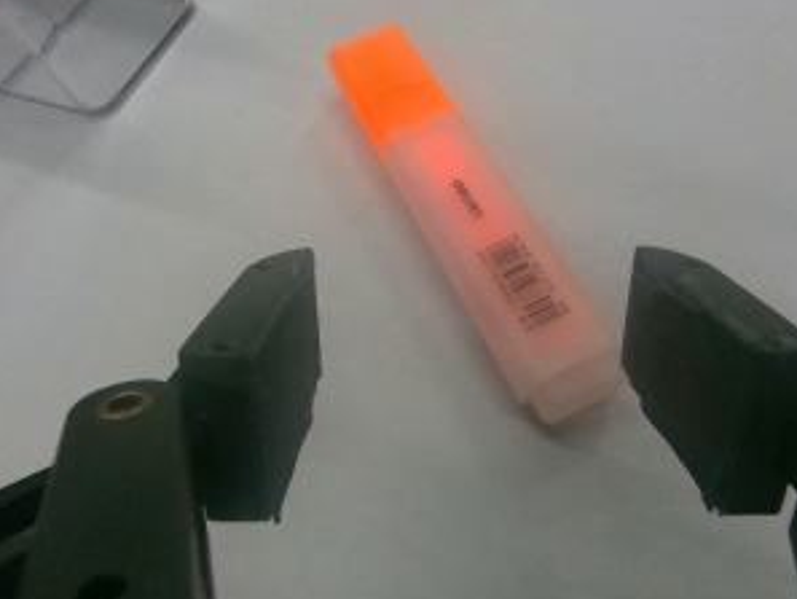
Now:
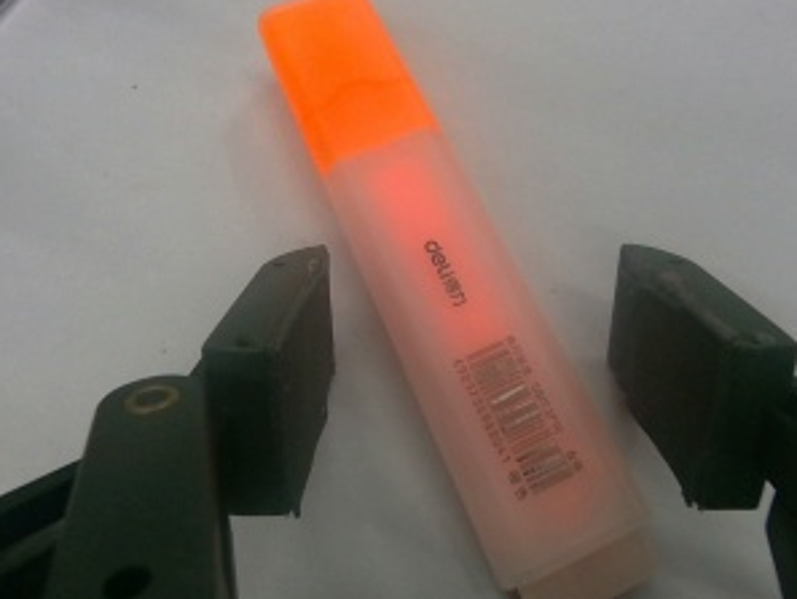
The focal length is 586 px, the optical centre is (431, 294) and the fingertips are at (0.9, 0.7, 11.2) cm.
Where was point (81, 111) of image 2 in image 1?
[205, 130]
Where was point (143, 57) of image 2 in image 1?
[246, 91]
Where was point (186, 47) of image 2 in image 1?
[275, 81]
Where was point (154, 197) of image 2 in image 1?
[258, 181]
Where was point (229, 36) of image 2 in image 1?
[305, 71]
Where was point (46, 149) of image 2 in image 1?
[182, 156]
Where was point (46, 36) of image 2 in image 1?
[178, 84]
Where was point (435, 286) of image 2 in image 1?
[461, 208]
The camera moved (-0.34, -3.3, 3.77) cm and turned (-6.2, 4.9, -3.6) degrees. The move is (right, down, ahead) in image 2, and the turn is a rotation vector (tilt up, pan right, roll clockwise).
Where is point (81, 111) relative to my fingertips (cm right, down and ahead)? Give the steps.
Match in image 1: (205, 130)
Lens distortion: small
Without the rotation = (205, 130) rotated by (6.2, -4.9, 3.6) degrees = (149, 34)
Shift in y = 34 - 111 = -77 px
Pixels from centre = 34 - 294 = -260 px
Depth = (focal length × move down - pixels from centre × move ahead) / shift = (586 × (-3.3) - (-260) × 3.77) / (-77) = (-1933.8 - (-980.2)) / (-77) = -953.6 / (-77) = 12.4 cm
Right of the camera = (x - centre x) × depth / focal length = (81 - 431) × 12.4 / 586 = -7.4 cm
Down from the camera = (y - centre y) × depth / focal length = (111 - 294) × 12.4 / 586 = -3.9 cm
Offset = (right, down, depth) - fingertips = (-7.4, -3.9, 12.4) - (0.9, 0.7, 11.2) = (-8.3, -4.6, 1.2) cm
If I closed now, would that point be between the fingertips? no
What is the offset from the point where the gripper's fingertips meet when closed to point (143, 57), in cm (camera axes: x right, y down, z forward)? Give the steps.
Match in image 1: (246, 91)
Lens distortion: small
Without the rotation = (246, 91) rotated by (6.2, -4.9, 3.6) degrees = (195, -5)
Shift in y = -5 - 57 = -62 px
Pixels from centre = -5 - 294 = -299 px
Depth = (focal length × move down - pixels from centre × move ahead) / shift = (586 × (-3.3) - (-299) × 3.77) / (-62) = (-1933.8 - (-1127.23)) / (-62) = -806.57 / (-62) = 13.0 cm
Right of the camera = (x - centre x) × depth / focal length = (143 - 431) × 13.0 / 586 = -6.4 cm
Down from the camera = (y - centre y) × depth / focal length = (57 - 294) × 13.0 / 586 = -5.3 cm
Offset = (right, down, depth) - fingertips = (-6.4, -5.3, 13.0) - (0.9, 0.7, 11.2) = (-7.3, -6.0, 1.8) cm
If I closed now, would that point be between the fingertips? no
